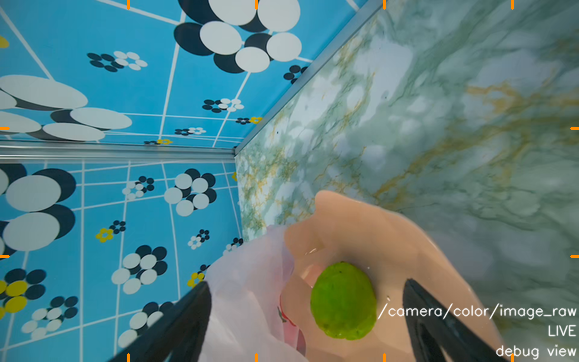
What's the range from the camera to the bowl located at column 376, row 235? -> 8.2 inches
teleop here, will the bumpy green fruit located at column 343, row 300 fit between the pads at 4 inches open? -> Yes
